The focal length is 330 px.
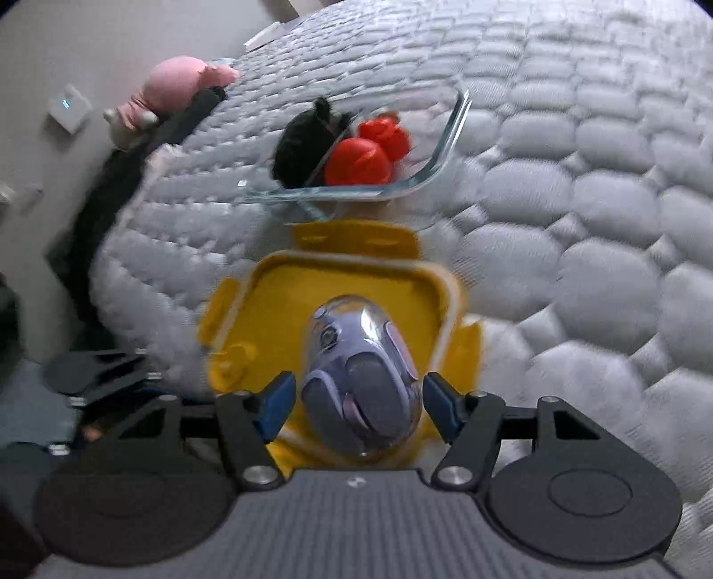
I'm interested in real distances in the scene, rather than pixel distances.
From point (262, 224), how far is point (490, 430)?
12.02 inches

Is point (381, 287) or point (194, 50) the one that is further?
point (194, 50)

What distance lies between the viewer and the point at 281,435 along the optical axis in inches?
7.72

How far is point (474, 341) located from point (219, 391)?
0.192 m

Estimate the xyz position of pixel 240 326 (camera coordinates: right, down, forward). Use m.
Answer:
(-0.096, 0.023, 0.266)

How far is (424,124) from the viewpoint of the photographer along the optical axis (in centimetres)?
29.3

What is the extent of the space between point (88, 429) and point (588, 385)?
28.0 cm

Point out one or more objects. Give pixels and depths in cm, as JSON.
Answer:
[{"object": "purple mouse", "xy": [361, 378], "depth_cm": 13.1}, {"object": "yellow lid", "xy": [285, 303], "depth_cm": 25.4}]

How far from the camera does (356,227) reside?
23.4 centimetres

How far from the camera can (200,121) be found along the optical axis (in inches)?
27.75

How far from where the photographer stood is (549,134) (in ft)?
0.725

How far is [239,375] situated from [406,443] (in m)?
0.139

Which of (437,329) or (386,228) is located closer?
(437,329)

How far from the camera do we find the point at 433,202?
24.4 centimetres

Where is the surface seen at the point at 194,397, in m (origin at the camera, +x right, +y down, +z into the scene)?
(-0.143, 0.086, 0.261)

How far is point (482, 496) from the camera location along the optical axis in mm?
52

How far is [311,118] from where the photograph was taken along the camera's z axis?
256mm
